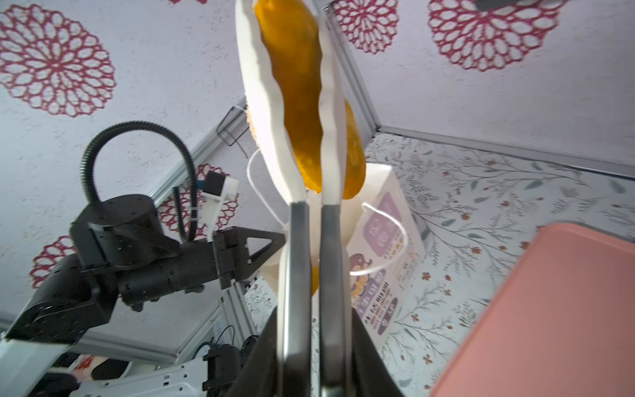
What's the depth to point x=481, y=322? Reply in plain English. Close to 367 millimeters.
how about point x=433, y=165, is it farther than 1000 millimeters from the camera No
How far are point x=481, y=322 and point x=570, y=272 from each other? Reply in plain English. I'd say 151 millimeters.
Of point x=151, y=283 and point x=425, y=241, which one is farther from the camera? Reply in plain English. I'd go with point x=425, y=241.
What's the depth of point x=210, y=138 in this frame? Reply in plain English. Estimated at 568 millimeters.
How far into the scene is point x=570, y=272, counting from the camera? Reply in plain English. Point x=570, y=272 sits about 346 millimeters away.
